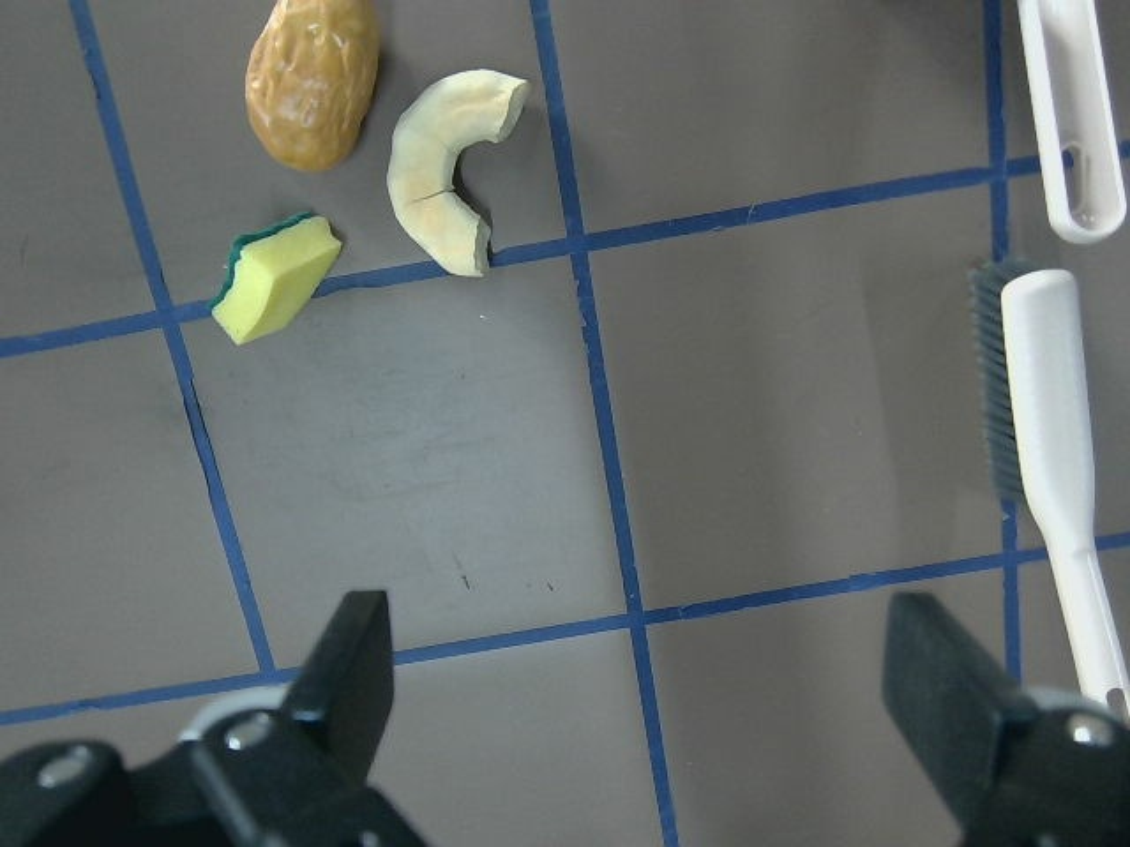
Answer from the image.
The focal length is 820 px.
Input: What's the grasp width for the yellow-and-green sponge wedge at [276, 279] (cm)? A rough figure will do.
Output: Probably around 5 cm.
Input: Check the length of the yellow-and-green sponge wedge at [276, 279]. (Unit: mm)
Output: Around 79 mm, longest side.
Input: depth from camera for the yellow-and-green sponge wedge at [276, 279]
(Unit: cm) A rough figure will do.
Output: I'd estimate 41 cm.
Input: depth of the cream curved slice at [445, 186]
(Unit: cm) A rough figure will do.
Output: Approximately 43 cm.
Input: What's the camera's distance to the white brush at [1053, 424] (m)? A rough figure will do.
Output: 0.43 m or so.
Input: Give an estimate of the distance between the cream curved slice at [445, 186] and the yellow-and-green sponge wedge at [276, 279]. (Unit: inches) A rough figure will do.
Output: Somewhere around 4 in.
